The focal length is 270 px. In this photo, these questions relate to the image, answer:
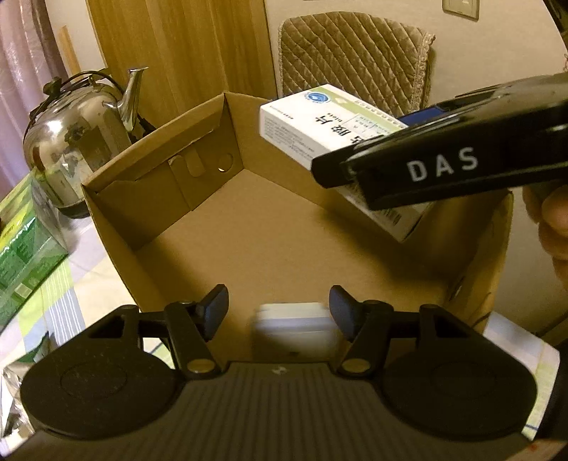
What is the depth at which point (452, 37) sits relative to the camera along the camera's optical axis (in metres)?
0.366

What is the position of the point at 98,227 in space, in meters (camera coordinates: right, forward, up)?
(-0.141, 0.172, -0.001)

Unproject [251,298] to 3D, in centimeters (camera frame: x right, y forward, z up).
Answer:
(-2.8, 25.8, -7.2)

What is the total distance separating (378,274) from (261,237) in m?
0.138

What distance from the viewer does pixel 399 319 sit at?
0.281ft

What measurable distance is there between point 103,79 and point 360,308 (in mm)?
521

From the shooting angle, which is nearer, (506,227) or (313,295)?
(506,227)

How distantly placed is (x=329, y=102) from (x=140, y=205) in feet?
0.793

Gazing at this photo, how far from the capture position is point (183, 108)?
0.598 metres

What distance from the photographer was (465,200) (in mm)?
170

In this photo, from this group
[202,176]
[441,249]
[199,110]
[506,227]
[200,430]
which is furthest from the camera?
[202,176]

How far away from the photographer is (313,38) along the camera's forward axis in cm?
54.8

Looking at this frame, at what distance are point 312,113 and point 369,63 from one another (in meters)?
0.493

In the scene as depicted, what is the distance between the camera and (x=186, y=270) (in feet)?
0.943

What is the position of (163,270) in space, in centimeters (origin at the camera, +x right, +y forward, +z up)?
(-13.7, 29.0, -5.3)

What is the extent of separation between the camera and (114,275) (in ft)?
0.971

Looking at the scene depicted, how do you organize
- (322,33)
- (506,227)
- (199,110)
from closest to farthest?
(506,227) < (199,110) < (322,33)

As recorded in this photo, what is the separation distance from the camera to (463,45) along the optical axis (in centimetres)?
36.0

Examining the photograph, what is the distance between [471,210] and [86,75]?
582 mm

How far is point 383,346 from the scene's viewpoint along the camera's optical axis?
0.222ft

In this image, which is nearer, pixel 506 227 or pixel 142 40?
pixel 506 227

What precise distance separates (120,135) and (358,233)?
0.413 meters

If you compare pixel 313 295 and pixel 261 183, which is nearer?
pixel 313 295
